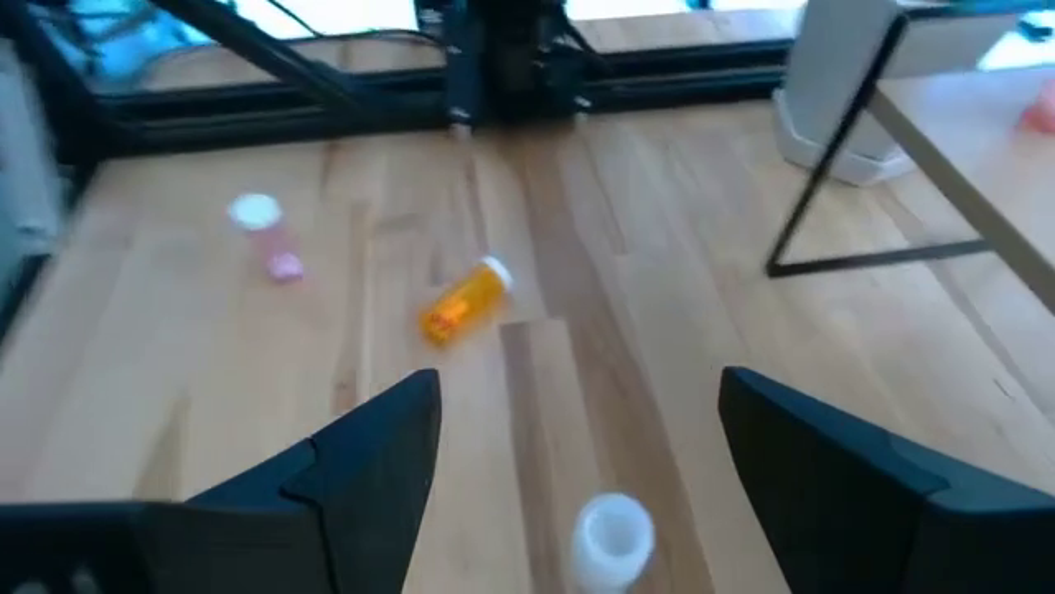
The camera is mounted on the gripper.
<question>In a NumPy image array indexed as img[row, col] with row 0 at the top, is the row index of the white bottle at column 614, row 538 larger than that of the orange bottle at column 473, row 296?</question>
<answer>yes</answer>
<question>Which would a lidar pulse from the camera bounce back from sooner: the orange bottle at column 473, row 296 or the white bottle at column 614, row 538?</question>
<answer>the white bottle</answer>
<question>A robot must accept the correct claim about distance to the camera. Which does it accept: the white bottle at column 614, row 538 is nearer or the orange bottle at column 473, row 296 is nearer?</question>
<answer>the white bottle is nearer</answer>
<question>From the camera's viewpoint, on which side of the pink bottle at column 254, row 212 is the orange bottle at column 473, row 296 located: right or left?</question>
<answer>right</answer>
<question>If this photo were rotated 180 degrees, which side of the white bottle at column 614, row 538 would the pink bottle at column 254, row 212 be on: left or right?</question>
<answer>right</answer>
